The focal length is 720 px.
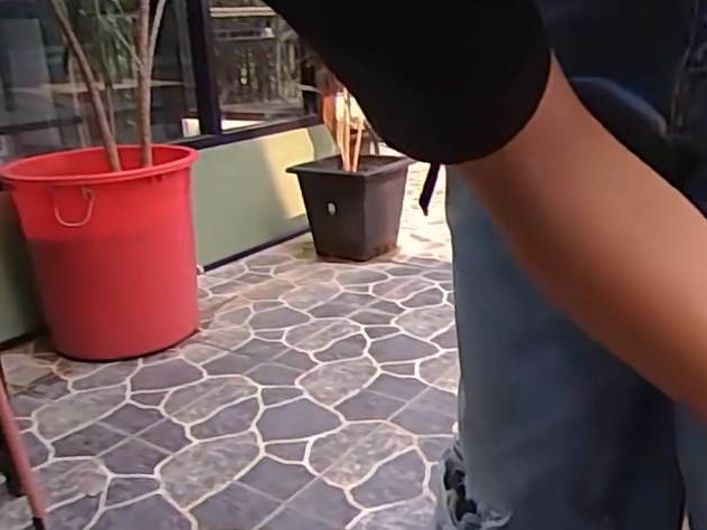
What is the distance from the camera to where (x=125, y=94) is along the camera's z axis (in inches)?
82.20

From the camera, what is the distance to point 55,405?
157.2 cm

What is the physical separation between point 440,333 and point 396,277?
47.4 centimetres

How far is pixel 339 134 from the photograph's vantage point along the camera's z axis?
2.653 meters

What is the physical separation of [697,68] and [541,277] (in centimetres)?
14.5

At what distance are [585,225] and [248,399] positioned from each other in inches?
52.46

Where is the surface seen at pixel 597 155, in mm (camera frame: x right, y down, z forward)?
(116, -52, 342)

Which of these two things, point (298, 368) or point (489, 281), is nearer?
point (489, 281)

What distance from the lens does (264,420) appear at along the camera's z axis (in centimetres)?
147.3

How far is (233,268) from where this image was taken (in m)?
2.460

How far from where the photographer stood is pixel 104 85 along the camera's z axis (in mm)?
1940

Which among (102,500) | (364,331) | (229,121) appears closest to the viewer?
(102,500)

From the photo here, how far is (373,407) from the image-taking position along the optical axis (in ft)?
4.984

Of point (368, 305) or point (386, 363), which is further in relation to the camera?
point (368, 305)

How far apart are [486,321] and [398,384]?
3.793 ft

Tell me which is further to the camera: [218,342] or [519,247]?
[218,342]

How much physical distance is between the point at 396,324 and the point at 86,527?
97.9 cm

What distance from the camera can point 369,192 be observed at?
237.9 centimetres

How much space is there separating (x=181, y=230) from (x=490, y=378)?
5.136ft

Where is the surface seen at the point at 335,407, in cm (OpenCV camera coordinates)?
(-3.9, 30.5, 152.8)

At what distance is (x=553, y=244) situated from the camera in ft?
1.077

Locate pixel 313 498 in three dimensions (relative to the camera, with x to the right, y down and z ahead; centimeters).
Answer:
(-6.8, 39.7, 122.0)

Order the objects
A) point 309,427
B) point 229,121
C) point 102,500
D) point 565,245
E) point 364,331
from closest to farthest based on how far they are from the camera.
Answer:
1. point 565,245
2. point 102,500
3. point 309,427
4. point 364,331
5. point 229,121
